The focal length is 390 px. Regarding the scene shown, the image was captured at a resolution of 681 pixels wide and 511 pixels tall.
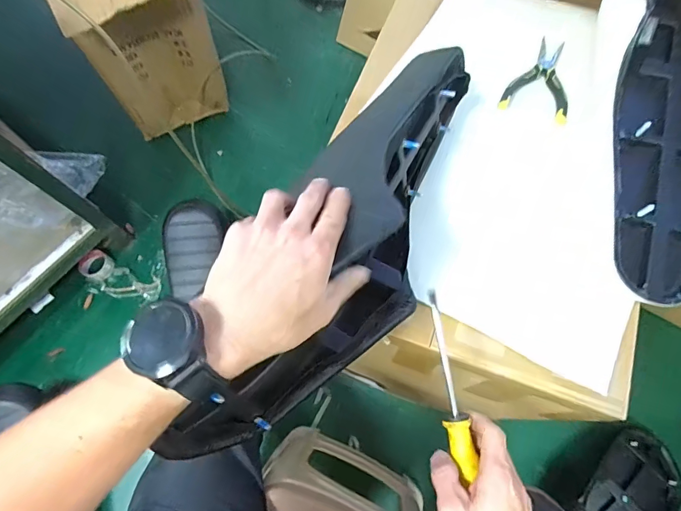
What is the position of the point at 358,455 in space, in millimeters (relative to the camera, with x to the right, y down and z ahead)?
(36, 405, 784)

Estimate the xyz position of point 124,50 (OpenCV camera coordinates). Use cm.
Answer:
(-60.0, -56.6, 109.1)

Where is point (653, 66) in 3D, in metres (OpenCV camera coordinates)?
(0.412, -0.248, 0.526)

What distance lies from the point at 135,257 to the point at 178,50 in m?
0.636

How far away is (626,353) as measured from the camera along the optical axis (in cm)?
45.0

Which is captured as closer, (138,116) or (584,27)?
(584,27)

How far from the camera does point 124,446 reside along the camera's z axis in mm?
224

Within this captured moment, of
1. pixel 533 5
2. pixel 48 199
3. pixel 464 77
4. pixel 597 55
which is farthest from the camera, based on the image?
pixel 48 199

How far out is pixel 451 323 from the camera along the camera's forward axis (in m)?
0.474

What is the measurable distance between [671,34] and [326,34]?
1271 millimetres

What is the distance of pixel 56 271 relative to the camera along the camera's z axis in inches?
42.55

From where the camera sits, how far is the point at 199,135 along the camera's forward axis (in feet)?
4.424

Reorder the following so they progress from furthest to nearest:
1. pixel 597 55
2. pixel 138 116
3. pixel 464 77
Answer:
pixel 138 116, pixel 597 55, pixel 464 77

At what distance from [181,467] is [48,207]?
2.884 feet

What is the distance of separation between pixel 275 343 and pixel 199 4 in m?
1.148

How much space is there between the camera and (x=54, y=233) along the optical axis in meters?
1.042

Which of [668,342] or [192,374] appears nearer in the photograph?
[192,374]

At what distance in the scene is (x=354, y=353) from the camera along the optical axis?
1.426 ft

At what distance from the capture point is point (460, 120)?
22.91 inches

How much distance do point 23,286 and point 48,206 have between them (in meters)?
0.226

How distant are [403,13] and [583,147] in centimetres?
35.4

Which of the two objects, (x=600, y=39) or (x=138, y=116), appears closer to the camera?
(x=600, y=39)

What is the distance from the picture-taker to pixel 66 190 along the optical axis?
989mm
